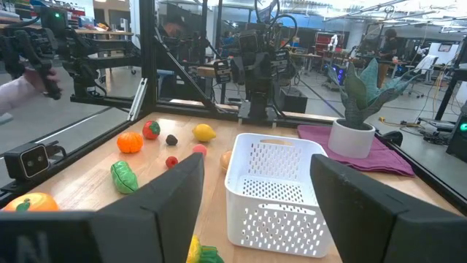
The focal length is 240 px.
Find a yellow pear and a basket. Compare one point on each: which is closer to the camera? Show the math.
Yellow pear: pixel (203, 131), depth ≈ 59.4 cm
Basket: pixel (276, 223), depth ≈ 27.6 cm
Comparison: 27.6 < 59.4
Closer to the camera: basket
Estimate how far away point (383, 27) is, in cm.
382.0
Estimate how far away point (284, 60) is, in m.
0.573
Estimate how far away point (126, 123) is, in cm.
67.3
